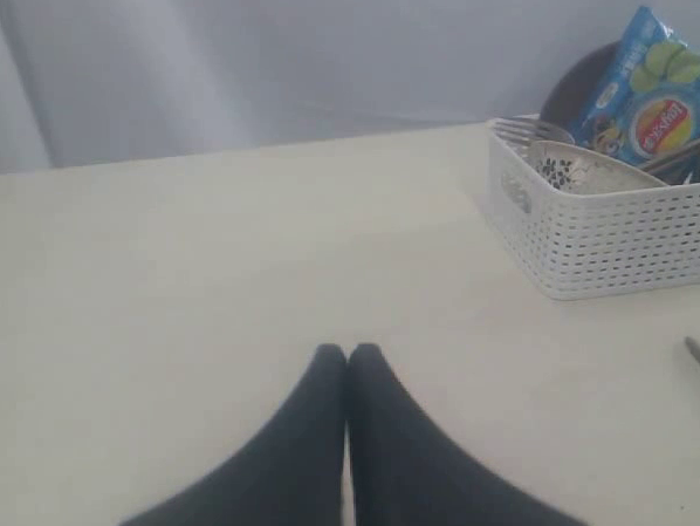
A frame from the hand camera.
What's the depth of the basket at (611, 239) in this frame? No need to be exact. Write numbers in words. Forty-one centimetres.
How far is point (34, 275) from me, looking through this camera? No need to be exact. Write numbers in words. Forty-eight centimetres.
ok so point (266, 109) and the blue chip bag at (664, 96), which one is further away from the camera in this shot Point (266, 109).
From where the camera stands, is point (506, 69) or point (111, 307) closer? Point (111, 307).
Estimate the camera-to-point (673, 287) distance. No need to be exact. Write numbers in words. Forty-four centimetres.
